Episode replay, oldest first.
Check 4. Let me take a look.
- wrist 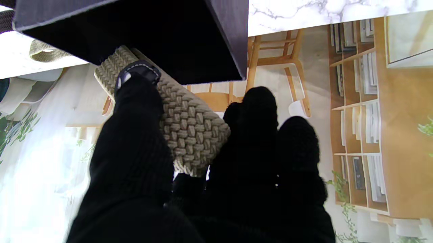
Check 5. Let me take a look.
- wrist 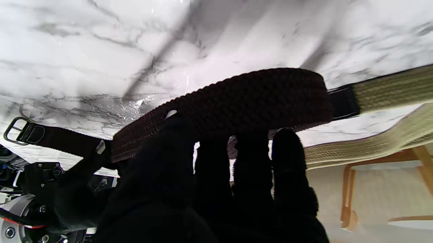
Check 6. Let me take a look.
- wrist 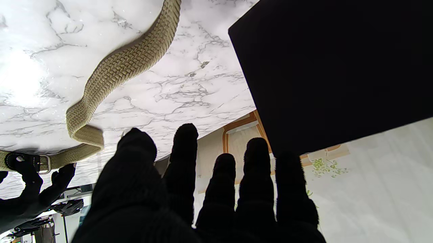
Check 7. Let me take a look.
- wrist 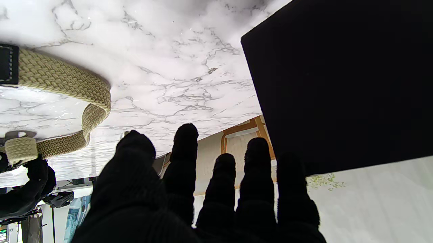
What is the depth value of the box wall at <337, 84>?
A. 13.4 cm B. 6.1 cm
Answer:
A.
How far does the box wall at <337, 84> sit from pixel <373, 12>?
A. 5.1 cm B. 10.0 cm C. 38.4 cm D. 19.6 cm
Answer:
A.
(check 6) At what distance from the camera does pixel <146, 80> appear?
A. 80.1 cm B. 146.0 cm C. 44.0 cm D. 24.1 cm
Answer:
D.
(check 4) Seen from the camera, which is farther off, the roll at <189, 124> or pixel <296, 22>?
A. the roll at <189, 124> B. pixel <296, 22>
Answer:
B.
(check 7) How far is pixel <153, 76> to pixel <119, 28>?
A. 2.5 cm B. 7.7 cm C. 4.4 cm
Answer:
B.
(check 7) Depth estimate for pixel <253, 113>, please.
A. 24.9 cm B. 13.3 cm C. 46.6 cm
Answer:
C.
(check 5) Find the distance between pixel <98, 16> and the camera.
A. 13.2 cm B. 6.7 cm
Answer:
A.
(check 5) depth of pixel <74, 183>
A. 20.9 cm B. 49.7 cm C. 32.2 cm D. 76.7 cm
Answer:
A.
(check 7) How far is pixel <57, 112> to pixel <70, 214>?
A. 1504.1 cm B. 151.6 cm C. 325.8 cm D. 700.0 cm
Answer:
C.
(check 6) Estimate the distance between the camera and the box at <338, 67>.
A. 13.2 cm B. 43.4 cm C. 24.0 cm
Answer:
A.
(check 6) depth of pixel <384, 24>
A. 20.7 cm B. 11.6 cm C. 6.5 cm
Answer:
B.
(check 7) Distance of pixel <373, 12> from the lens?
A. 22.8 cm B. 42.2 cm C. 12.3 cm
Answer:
C.
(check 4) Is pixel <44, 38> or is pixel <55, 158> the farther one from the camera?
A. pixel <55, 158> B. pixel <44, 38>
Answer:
A.
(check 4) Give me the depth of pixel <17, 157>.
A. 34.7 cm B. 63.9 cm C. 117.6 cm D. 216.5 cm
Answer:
B.
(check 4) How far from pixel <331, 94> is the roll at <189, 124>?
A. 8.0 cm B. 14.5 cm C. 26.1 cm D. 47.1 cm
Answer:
D.
